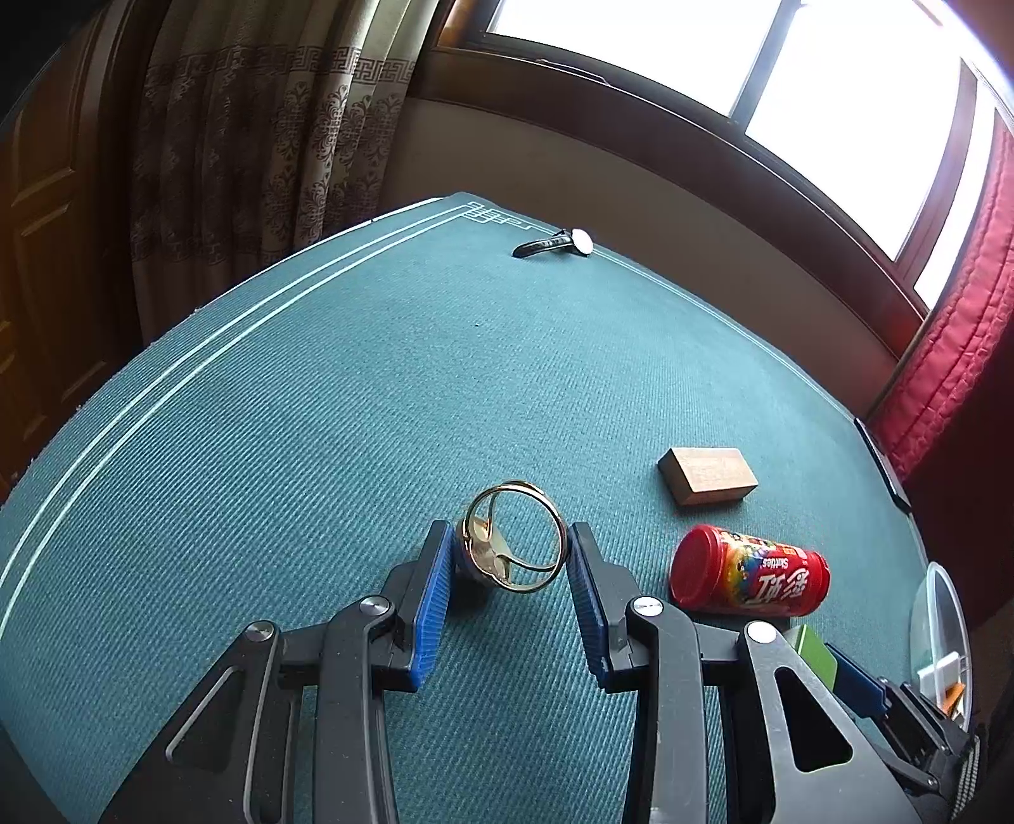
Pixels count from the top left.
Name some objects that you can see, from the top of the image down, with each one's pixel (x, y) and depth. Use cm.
- wooden block: [693, 476]; 17.2 cm
- red candy bottle: [713, 569]; 12.3 cm

